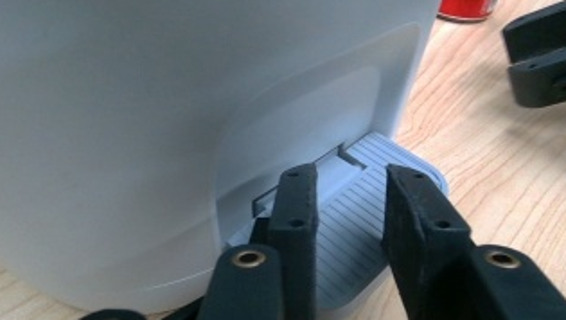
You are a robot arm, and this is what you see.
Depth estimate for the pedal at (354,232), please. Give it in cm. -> 13.0
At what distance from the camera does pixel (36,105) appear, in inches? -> 3.3
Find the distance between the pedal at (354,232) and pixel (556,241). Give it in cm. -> 12.9
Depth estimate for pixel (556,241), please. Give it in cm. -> 18.6
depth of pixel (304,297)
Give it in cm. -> 7.8
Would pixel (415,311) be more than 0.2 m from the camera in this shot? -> no
